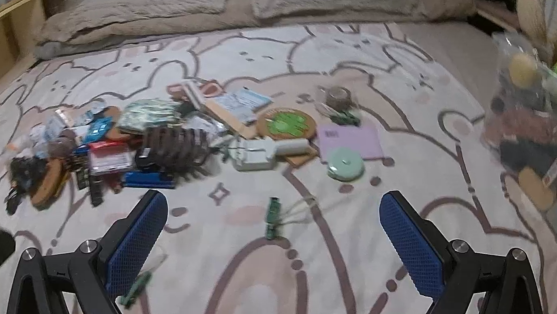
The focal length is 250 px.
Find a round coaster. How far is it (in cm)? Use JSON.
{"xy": [280, 124], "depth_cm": 39.4}
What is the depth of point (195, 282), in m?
0.209
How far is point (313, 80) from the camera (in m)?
0.513
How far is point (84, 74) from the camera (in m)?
0.584
